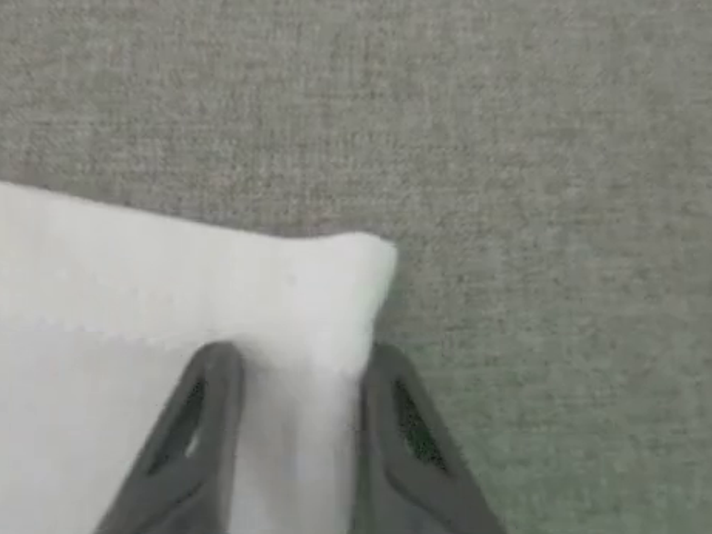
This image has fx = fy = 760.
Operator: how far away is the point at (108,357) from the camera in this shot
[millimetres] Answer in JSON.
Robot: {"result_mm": 99}
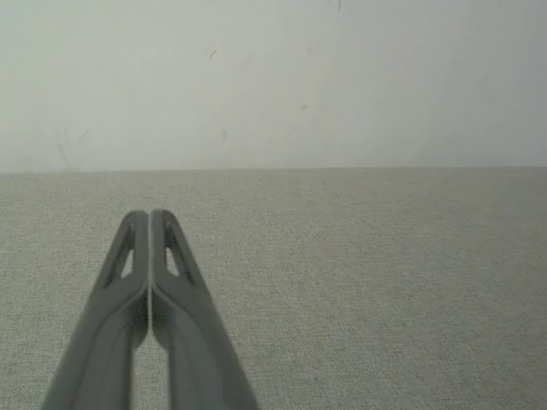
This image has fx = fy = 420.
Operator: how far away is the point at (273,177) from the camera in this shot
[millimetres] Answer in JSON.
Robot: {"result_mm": 497}
